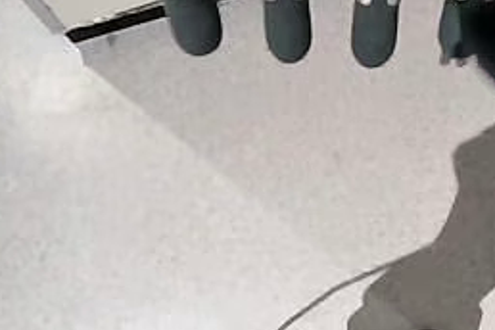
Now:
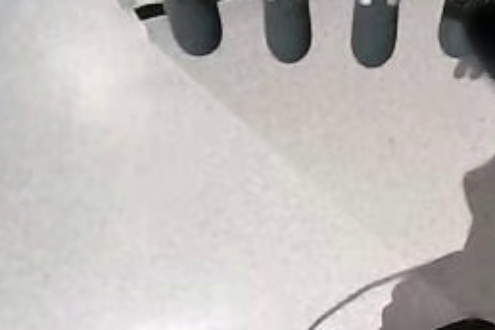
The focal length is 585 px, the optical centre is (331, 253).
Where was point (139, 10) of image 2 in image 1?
[70, 34]
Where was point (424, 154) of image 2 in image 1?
[369, 167]
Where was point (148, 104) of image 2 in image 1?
[85, 130]
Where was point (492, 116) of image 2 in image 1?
[437, 125]
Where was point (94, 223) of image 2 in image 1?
[34, 256]
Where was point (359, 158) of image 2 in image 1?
[304, 174]
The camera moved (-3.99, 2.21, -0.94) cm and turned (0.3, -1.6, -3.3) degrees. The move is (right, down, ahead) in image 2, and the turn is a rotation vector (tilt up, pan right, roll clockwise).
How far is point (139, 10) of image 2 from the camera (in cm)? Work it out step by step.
Match in image 1: (70, 34)
Lens distortion: small
With the camera's turn undone = (70, 34) rotated by (-0.3, 1.6, 3.3) degrees = (103, 26)
Parallax in x = 103 − 139 = -36 px
Pixels from centre = 103 − 331 = -228 px
Depth = (focal length × move right − pixels from centre × move ahead) ÷ parallax = (585 × (-3.99) − (-228) × (-0.94)) ÷ (-36) = (-2334.15 − 214.32) ÷ (-36) = -2548.47 ÷ (-36) = 70.8 cm
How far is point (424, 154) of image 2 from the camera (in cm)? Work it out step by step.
Match in image 1: (369, 167)
Lens distortion: small
With the camera's turn undone = (369, 167) rotated by (-0.3, 1.6, 3.3) degrees = (390, 173)
Parallax in x = 390 − 424 = -34 px
Pixels from centre = 390 − 331 = 59 px
Depth = (focal length × move right − pixels from centre × move ahead) ÷ parallax = (585 × (-3.99) − 59 × (-0.94)) ÷ (-34) = (-2334.15 − (-55.46)) ÷ (-34) = -2278.69 ÷ (-34) = 67.0 cm
